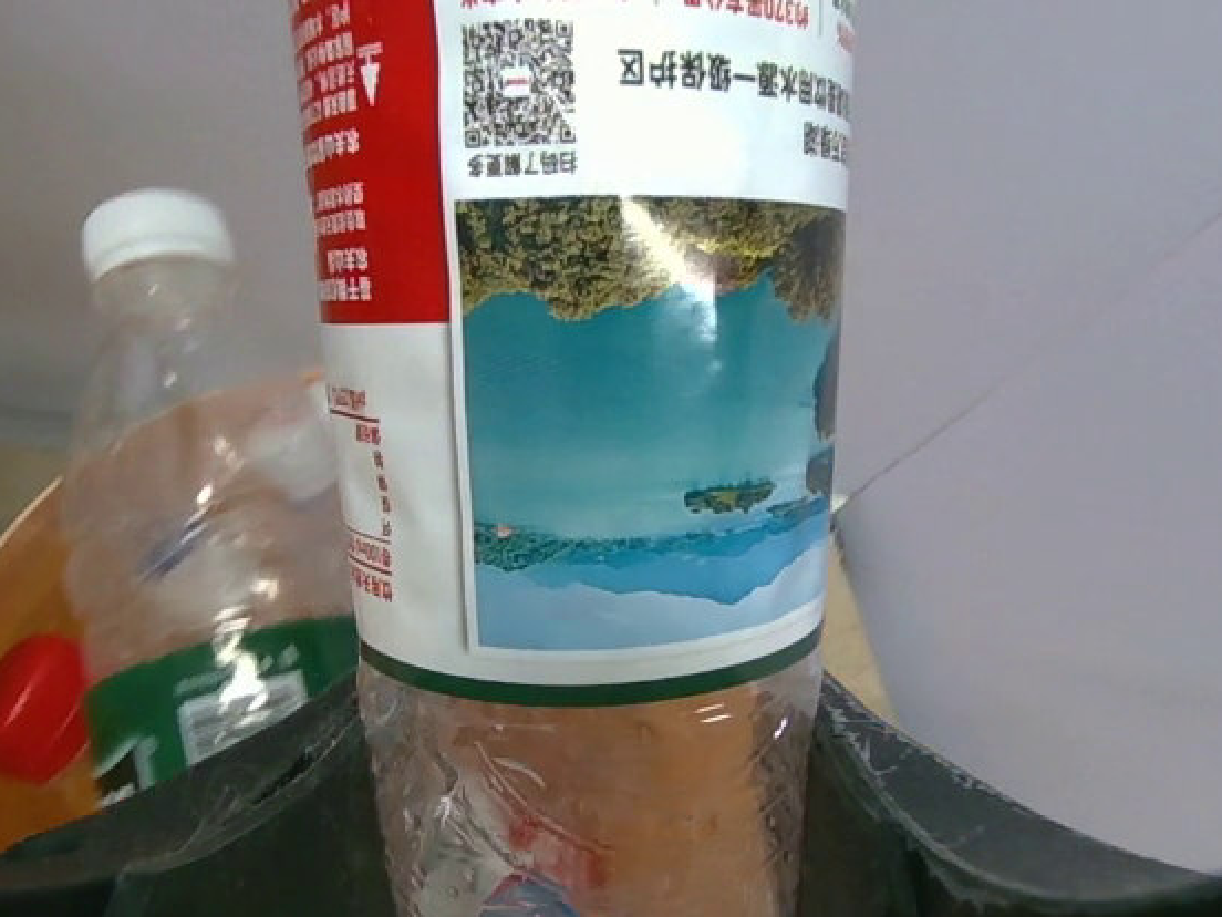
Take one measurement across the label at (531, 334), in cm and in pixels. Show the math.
Actual size ≈ 4.9 cm
Edge pixels: (326, 334), (835, 334)
Size in pixels = 835 - 326 = 509 px
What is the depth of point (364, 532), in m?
0.10
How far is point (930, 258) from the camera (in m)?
0.53
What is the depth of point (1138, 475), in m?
0.59
